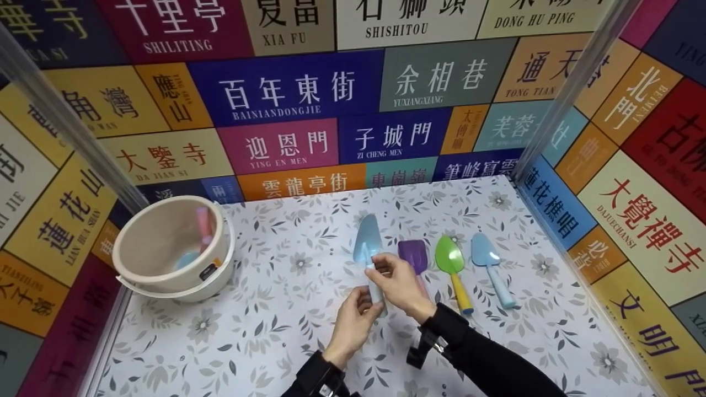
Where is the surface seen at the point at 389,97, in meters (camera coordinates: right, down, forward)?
(0.107, -0.261, 0.719)

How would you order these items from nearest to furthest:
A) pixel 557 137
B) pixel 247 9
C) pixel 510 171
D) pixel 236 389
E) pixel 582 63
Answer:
1. pixel 247 9
2. pixel 236 389
3. pixel 582 63
4. pixel 557 137
5. pixel 510 171

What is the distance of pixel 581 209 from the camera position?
76.9 centimetres

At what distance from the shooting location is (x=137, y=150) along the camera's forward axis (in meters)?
0.743

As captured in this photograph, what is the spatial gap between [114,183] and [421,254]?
0.838 metres

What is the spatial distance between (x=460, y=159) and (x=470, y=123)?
0.138 metres

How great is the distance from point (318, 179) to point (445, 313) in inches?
22.30

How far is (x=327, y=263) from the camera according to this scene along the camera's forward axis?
0.758 m

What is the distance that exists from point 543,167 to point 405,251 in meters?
0.522

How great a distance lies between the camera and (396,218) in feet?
2.777

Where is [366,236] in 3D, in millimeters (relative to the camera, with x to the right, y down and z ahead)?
(37, 61, 531)

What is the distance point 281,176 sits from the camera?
0.879 meters

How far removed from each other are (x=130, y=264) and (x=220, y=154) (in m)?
0.333

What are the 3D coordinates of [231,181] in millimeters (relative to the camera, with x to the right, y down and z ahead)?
(-343, -64, 865)

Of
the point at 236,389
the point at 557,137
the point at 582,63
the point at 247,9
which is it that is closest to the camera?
the point at 247,9

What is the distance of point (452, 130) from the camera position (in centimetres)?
82.6

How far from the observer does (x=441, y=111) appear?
77.8cm

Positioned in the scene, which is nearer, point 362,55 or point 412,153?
point 362,55

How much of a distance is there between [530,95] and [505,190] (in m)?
0.288

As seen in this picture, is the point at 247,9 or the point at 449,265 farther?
the point at 449,265

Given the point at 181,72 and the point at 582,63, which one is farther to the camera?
the point at 582,63

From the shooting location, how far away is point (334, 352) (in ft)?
1.532

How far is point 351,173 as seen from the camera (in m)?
0.898
